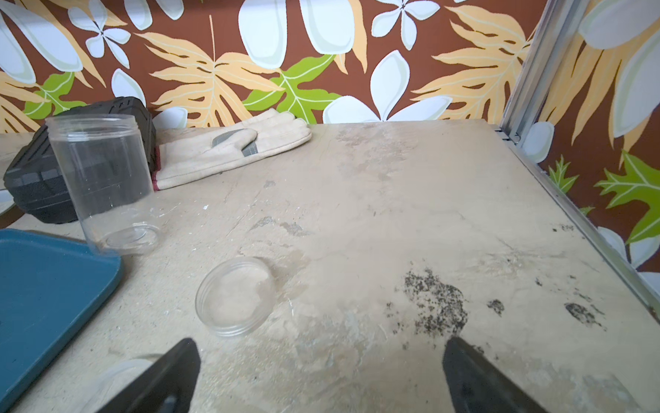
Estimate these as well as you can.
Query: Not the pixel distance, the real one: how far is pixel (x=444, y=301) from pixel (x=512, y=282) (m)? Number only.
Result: 0.063
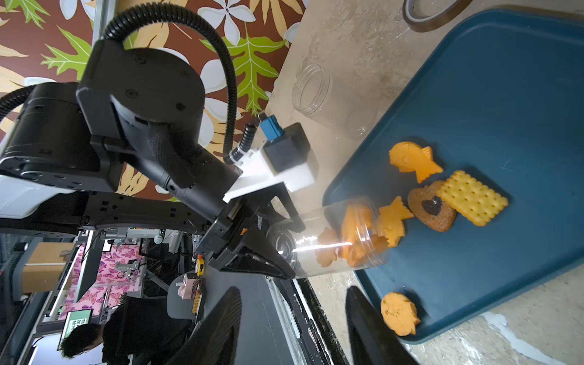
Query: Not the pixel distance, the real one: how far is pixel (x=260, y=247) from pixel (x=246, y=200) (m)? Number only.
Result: 0.045
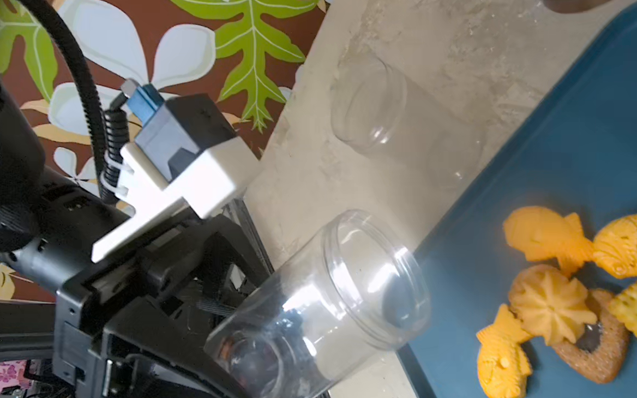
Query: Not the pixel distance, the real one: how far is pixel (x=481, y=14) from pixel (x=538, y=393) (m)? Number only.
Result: 0.314
